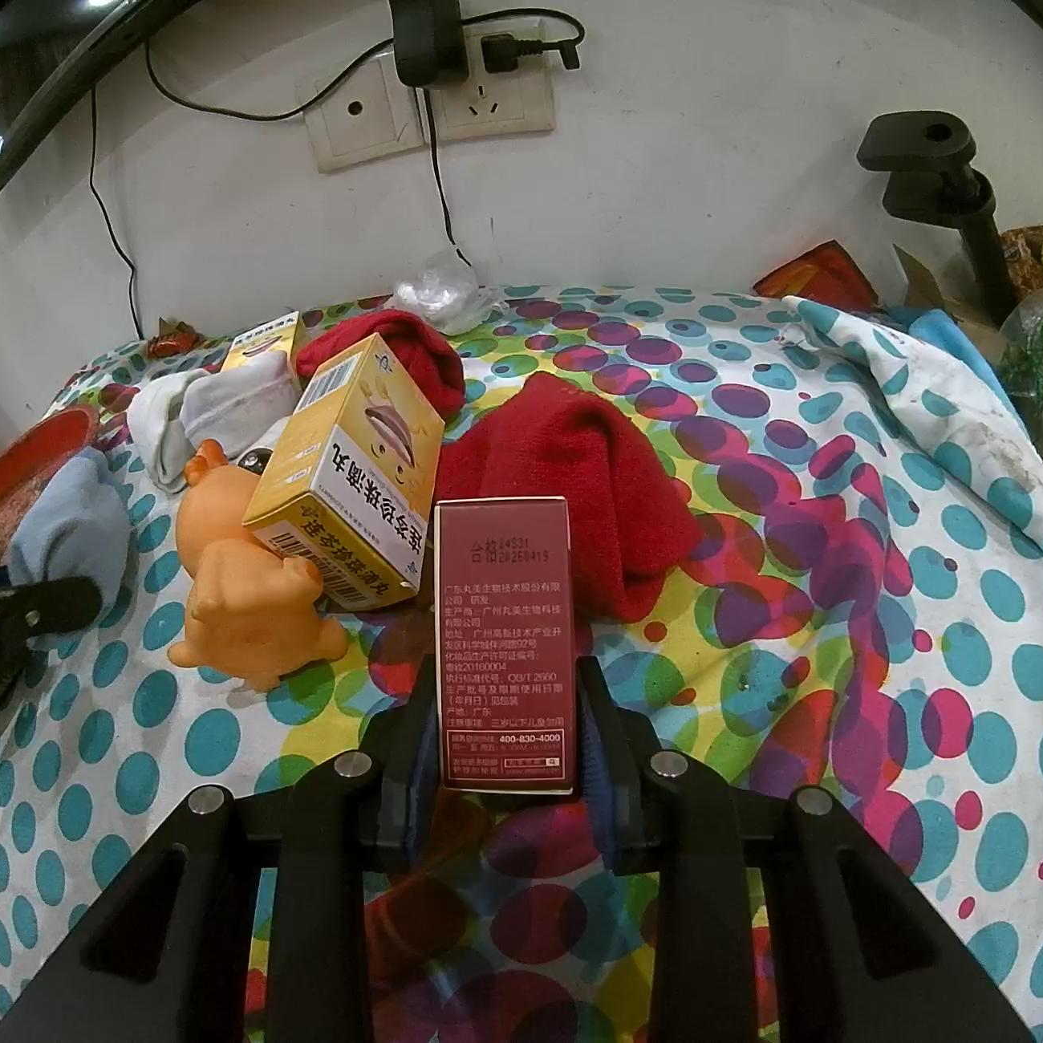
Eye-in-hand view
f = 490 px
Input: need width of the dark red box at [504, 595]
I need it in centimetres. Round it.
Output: 3
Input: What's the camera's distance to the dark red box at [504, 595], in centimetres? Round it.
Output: 10
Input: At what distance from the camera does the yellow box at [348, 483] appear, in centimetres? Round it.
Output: 13
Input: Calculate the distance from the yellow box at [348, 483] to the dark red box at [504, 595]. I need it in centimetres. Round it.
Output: 6
